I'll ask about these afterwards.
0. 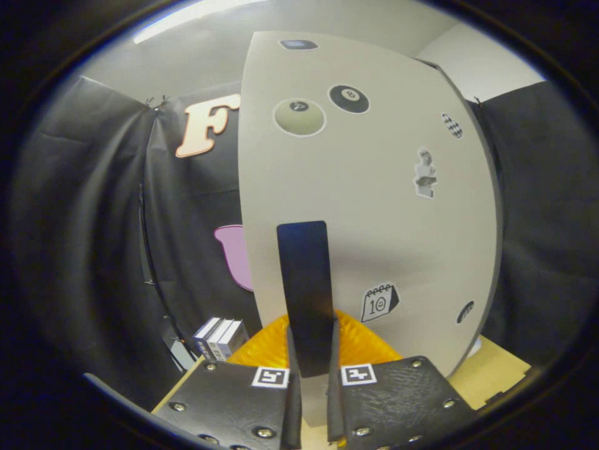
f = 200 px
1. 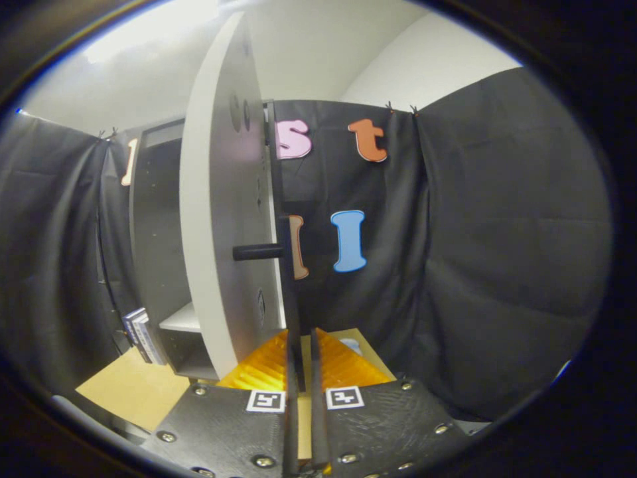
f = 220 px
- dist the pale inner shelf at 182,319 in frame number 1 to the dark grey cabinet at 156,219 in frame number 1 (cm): 34.1
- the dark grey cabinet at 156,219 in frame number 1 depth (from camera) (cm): 50.2
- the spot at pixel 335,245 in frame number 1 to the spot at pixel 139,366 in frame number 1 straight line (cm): 112.4
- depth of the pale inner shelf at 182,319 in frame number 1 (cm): 48.0
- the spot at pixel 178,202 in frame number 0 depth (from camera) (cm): 69.5
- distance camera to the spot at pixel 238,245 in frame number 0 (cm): 68.5
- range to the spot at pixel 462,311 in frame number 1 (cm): 81.1
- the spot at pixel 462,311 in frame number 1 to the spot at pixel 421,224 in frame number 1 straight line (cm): 54.7
